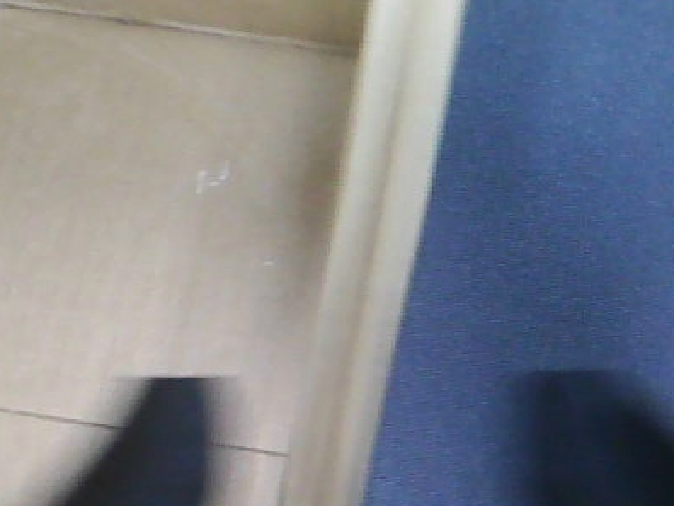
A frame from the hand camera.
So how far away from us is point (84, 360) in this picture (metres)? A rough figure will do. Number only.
0.28
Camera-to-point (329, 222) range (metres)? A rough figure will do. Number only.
0.30
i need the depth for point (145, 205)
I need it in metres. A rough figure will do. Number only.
0.29
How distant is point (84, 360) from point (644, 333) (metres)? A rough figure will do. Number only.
0.19
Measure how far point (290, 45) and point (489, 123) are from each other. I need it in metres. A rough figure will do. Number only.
0.08
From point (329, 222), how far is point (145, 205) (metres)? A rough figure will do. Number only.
0.06
